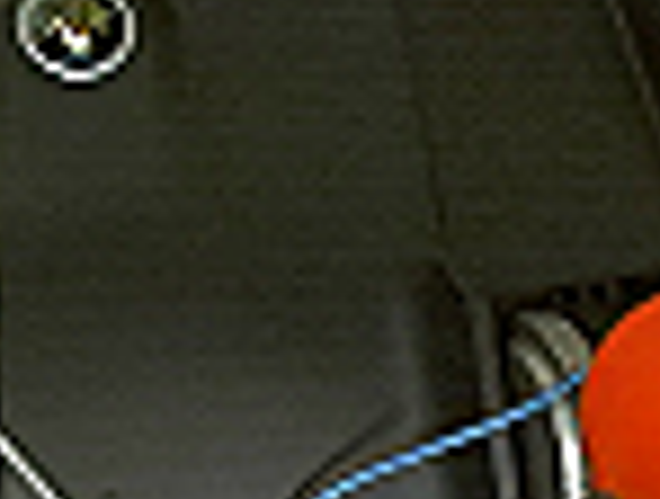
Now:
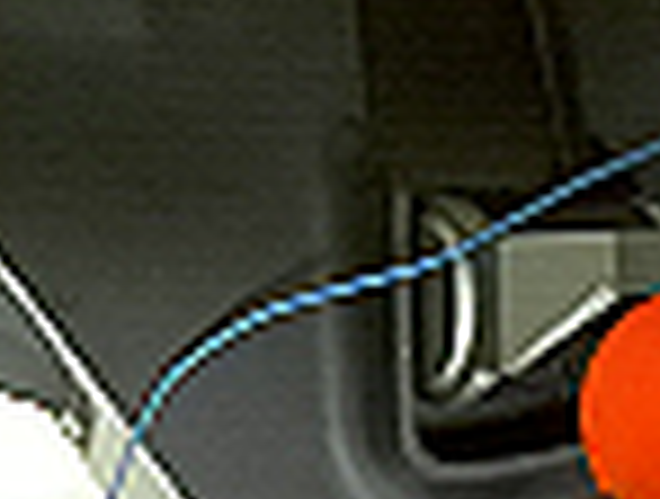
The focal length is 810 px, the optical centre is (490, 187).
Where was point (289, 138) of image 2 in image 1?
[348, 267]
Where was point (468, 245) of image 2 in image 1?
[563, 387]
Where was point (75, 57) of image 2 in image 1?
[97, 218]
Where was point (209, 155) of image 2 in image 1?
[256, 304]
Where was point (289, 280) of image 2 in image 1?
[362, 446]
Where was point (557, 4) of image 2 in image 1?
[659, 43]
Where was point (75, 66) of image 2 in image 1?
[98, 228]
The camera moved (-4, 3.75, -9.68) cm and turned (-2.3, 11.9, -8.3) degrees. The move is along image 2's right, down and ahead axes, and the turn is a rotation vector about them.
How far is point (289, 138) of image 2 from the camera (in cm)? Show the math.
Same point in image 1: (348, 267)
Lens distortion: small
With the camera's turn undone = (348, 267) rotated by (2.3, -11.9, 8.3) degrees = (158, 203)
Parallax in x = 158 - 289 = -131 px
Pixels from centre = 158 - 490 = -332 px
Depth = (focal length · move right - pixels from centre · move ahead) / parallax = (810 · (-4) - (-332) · (-9.68)) / (-131) = (-3240 - 3213.76) / (-131) = -6453.76 / (-131) = 49.3 cm
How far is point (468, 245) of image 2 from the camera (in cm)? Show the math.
Same point in image 1: (563, 387)
Lens distortion: small
With the camera's turn undone = (563, 387) rotated by (2.3, -11.9, 8.3) degrees = (367, 350)
Parallax in y = 350 - 245 = 105 px
Pixels from centre = 350 - 187 = 163 px
Depth = (focal length · move down - pixels from centre · move ahead) / parallax = (810 · 3.75 - 163 · (-9.68)) / 105 = (3037.5 - (-1577.84)) / 105 = 4615.34 / 105 = 44.0 cm
